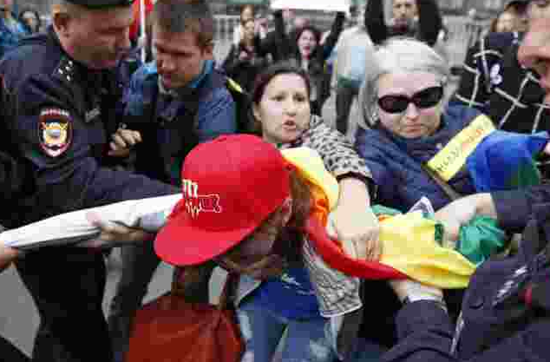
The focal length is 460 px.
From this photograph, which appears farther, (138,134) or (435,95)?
(138,134)

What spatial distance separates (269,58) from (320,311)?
5.87m

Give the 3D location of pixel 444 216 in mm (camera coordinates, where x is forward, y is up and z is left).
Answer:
(1413, -107, -501)

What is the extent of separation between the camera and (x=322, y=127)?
203 cm

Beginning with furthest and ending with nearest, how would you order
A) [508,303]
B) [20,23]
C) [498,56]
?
[20,23] > [498,56] > [508,303]

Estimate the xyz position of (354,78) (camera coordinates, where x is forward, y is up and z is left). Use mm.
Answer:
(6076, 1324, -1011)

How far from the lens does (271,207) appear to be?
4.18 feet

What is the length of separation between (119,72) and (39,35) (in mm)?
525

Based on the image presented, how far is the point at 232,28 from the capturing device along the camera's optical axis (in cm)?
1362

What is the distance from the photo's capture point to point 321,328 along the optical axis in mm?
1699

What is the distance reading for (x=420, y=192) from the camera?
164 cm

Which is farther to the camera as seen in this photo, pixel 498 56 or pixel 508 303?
pixel 498 56

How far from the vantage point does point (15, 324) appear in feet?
9.32

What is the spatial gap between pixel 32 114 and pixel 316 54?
537 cm

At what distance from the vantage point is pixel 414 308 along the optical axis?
1.05 metres

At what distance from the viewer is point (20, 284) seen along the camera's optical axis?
3.21 metres

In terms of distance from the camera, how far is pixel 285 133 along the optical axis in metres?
2.19

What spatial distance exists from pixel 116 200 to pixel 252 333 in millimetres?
711

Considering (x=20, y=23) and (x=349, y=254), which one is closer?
(x=349, y=254)

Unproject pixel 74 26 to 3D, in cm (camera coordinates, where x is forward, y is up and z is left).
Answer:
(182, 63, 82)

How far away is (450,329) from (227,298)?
2.91 ft

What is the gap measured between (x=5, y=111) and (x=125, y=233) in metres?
0.92

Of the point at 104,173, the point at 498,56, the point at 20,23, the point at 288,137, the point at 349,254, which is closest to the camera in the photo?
the point at 349,254
